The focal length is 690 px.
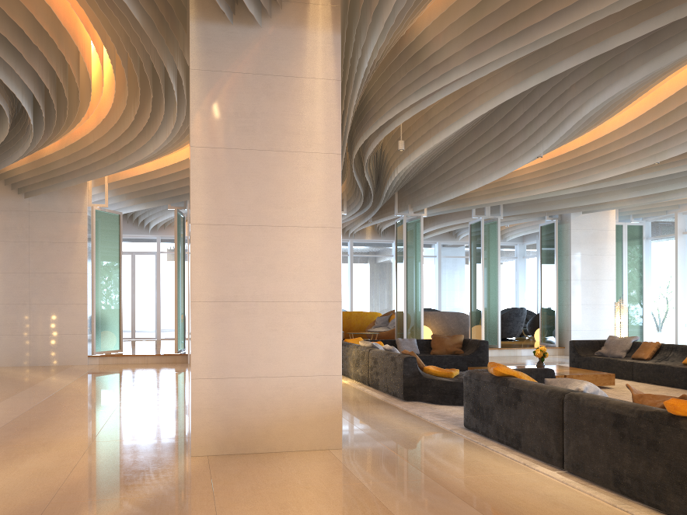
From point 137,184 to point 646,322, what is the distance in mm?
13235

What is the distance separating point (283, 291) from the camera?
5.72 m

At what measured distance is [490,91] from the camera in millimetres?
8031

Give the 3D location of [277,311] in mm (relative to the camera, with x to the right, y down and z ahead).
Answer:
(-550, 452, 5698)

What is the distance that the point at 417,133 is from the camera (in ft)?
33.5

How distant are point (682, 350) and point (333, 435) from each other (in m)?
7.41

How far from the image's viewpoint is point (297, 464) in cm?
515

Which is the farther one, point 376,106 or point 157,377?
point 157,377

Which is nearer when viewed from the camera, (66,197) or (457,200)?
(66,197)

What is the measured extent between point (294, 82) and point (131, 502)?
3541 millimetres

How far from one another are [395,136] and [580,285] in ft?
26.9

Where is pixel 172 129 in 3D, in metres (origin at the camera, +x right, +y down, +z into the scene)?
(-2.20, -1.64, 9.02)

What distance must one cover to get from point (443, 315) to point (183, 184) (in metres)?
8.45

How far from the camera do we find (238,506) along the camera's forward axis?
405 cm

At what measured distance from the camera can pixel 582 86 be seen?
315 inches

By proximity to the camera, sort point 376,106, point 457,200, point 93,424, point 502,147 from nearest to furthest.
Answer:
point 93,424 → point 376,106 → point 502,147 → point 457,200

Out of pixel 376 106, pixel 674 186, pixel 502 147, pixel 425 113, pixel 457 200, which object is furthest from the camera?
pixel 457 200

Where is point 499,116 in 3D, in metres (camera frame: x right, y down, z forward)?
(2.26, -2.03, 10.13)

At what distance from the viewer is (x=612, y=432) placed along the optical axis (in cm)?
427

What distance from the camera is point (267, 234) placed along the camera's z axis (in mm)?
5729

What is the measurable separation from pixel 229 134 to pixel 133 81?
4.47 m

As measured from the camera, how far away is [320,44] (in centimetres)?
595

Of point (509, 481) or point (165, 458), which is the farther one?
point (165, 458)
